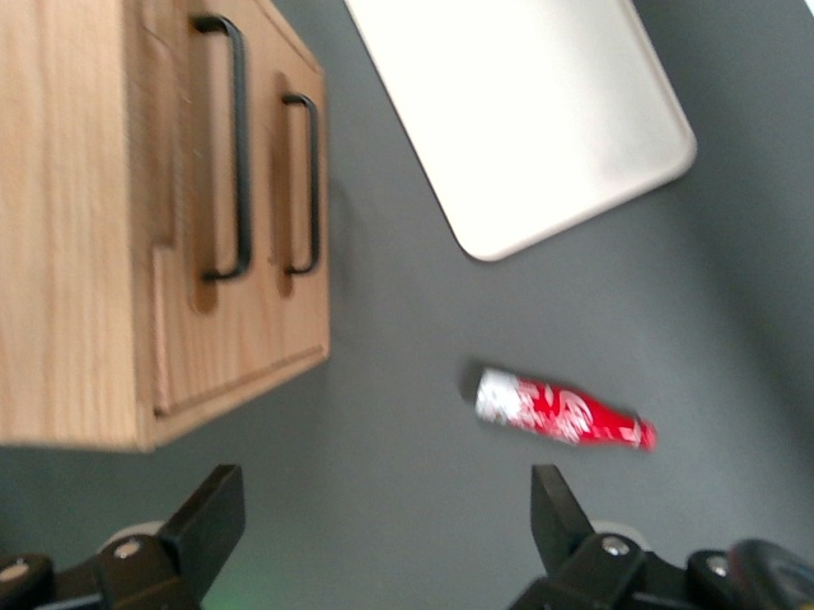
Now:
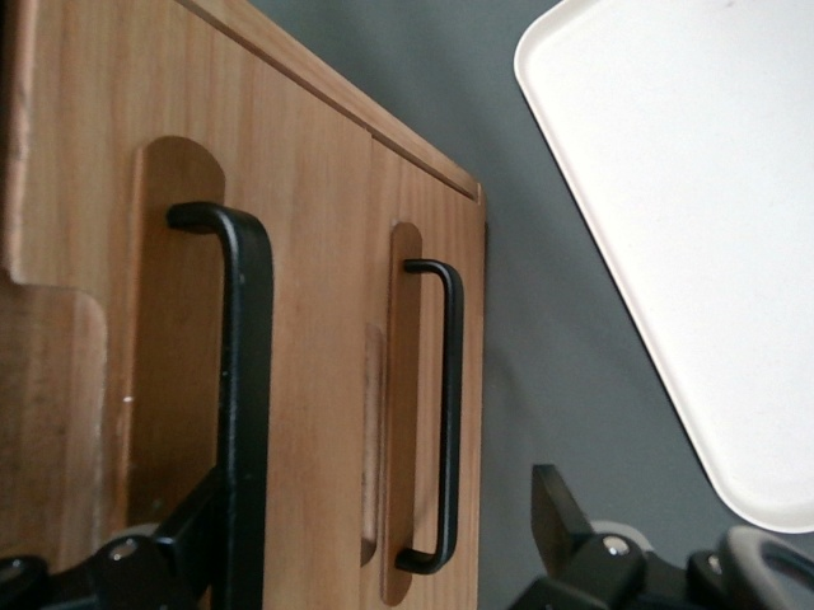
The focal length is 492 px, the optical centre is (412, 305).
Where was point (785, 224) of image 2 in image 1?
[490, 96]
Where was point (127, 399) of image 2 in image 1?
[188, 101]
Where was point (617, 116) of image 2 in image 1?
[404, 26]
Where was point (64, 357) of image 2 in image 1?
[164, 73]
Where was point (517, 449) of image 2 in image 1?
[350, 241]
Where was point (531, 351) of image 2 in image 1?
[356, 178]
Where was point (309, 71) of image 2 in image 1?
out of view
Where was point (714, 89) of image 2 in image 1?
[456, 15]
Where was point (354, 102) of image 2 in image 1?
out of view
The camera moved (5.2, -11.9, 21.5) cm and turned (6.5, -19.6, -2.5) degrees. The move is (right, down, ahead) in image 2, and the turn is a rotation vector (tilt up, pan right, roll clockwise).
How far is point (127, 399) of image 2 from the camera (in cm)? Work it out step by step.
Match in image 1: (188, 101)
Lens distortion: small
Corrected for the turn = (188, 101) rotated by (-6.5, 19.6, 2.5) degrees = (381, 173)
Disparity in x = 381 − 127 = 254 px
Pixels from centre = 381 − 412 = -31 px
Depth = (focal length × move right − pixels from centre × move ahead) ÷ disparity = (492 × 5.2 − (-31) × 21.5) ÷ 254 = (2558.4 − (-666.5)) ÷ 254 = 3224.9 ÷ 254 = 12.7 cm
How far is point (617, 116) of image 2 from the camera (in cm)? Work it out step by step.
Match in image 1: (404, 26)
Lens distortion: small
Corrected for the turn = (404, 26) rotated by (-6.5, 19.6, 2.5) degrees = (585, 86)
Disparity in x = 585 − 617 = -32 px
Pixels from centre = 585 − 412 = 173 px
Depth = (focal length × move right − pixels from centre × move ahead) ÷ disparity = (492 × 5.2 − 173 × 21.5) ÷ (-32) = (2558.4 − 3719.5) ÷ (-32) = -1161.1 ÷ (-32) = 36.3 cm
